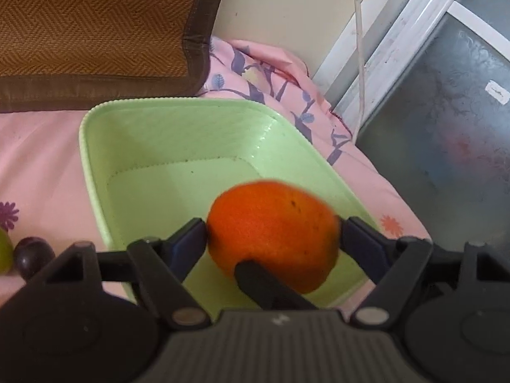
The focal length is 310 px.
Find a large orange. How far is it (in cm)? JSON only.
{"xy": [269, 222], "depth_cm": 13.7}
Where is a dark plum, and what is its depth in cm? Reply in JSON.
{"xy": [33, 253], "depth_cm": 11.1}
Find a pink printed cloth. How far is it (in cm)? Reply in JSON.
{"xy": [23, 158], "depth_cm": 16.6}
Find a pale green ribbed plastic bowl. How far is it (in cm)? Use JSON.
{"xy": [158, 158], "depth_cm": 22.6}
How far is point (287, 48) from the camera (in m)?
0.468
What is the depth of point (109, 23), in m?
0.267
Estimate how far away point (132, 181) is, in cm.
20.5
